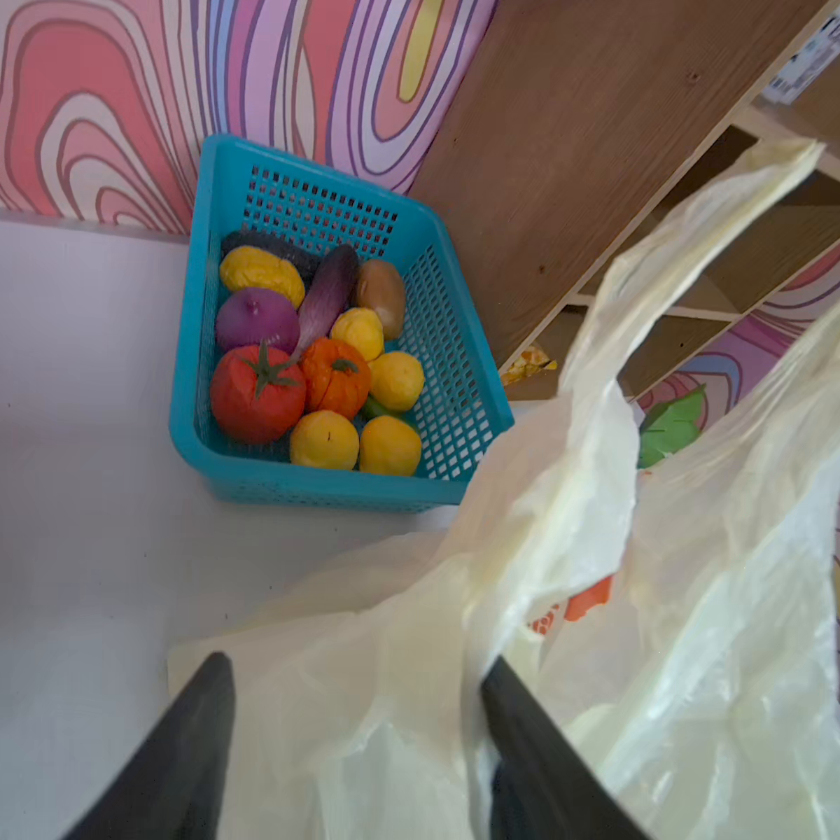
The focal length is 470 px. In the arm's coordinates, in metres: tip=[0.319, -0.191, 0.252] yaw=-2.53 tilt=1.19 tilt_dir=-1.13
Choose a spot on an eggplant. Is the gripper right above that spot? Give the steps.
Eggplant: pixel (329, 292)
Spot straight below the gripper: (182, 778)
Offset right in the picture ≈ 0.058 m
Offset up in the picture ≈ 0.376 m
Picture right, in the arm's axes = (cos(yaw), sin(yaw)) = (cos(-2.53), sin(-2.53)) = (-0.819, -0.574)
Picture up, in the arm's axes = (-sin(yaw), cos(yaw)) = (0.574, -0.819)
Move = offset right × picture right + offset up × picture up = 0.058 × (-0.819, -0.574) + 0.376 × (0.574, -0.819) = (0.168, -0.341) m
Target = tip + move = (0.319, -0.191) + (0.168, -0.341) = (0.487, -0.532) m
Length of the move = √(0.168² + (-0.341)²) = 0.380 m
Lined up (within 0.02 m)? 0.380 ≥ 0.02, so no
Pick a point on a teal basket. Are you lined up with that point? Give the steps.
Teal basket: pixel (462, 379)
Spot straight below the gripper: (182, 778)
Offset right in the picture ≈ 0.180 m
Offset up in the picture ≈ 0.278 m
Picture right, in the arm's axes = (cos(yaw), sin(yaw)) = (cos(-2.53), sin(-2.53)) = (-0.819, -0.574)
Picture up, in the arm's axes = (-sin(yaw), cos(yaw)) = (0.574, -0.819)
Move = offset right × picture right + offset up × picture up = 0.180 × (-0.819, -0.574) + 0.278 × (0.574, -0.819) = (0.012, -0.331) m
Target = tip + move = (0.319, -0.191) + (0.012, -0.331) = (0.331, -0.522) m
Length of the move = √(0.012² + (-0.331)²) = 0.331 m
Lined up (within 0.02 m)? 0.331 ≥ 0.02, so no
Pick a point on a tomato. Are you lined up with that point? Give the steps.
Tomato: pixel (255, 393)
Spot straight below the gripper: (182, 778)
Offset right in the picture ≈ -0.002 m
Offset up in the picture ≈ 0.215 m
Picture right, in the arm's axes = (cos(yaw), sin(yaw)) = (cos(-2.53), sin(-2.53)) = (-0.819, -0.574)
Picture up, in the arm's axes = (-sin(yaw), cos(yaw)) = (0.574, -0.819)
Move = offset right × picture right + offset up × picture up = -0.002 × (-0.819, -0.574) + 0.215 × (0.574, -0.819) = (0.125, -0.175) m
Target = tip + move = (0.319, -0.191) + (0.125, -0.175) = (0.444, -0.366) m
Length of the move = √(0.125² + (-0.175)²) = 0.215 m
Lined up (within 0.02 m)? 0.215 ≥ 0.02, so no
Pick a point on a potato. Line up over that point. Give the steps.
Potato: pixel (381, 295)
Spot straight below the gripper: (182, 778)
Offset right in the picture ≈ 0.114 m
Offset up in the picture ≈ 0.388 m
Picture right, in the arm's axes = (cos(yaw), sin(yaw)) = (cos(-2.53), sin(-2.53)) = (-0.819, -0.574)
Picture up, in the arm's axes = (-sin(yaw), cos(yaw)) = (0.574, -0.819)
Move = offset right × picture right + offset up × picture up = 0.114 × (-0.819, -0.574) + 0.388 × (0.574, -0.819) = (0.129, -0.383) m
Target = tip + move = (0.319, -0.191) + (0.129, -0.383) = (0.448, -0.574) m
Length of the move = √(0.129² + (-0.383)²) = 0.404 m
Lined up to begin with (within 0.02 m)? 0.404 ≥ 0.02, so no
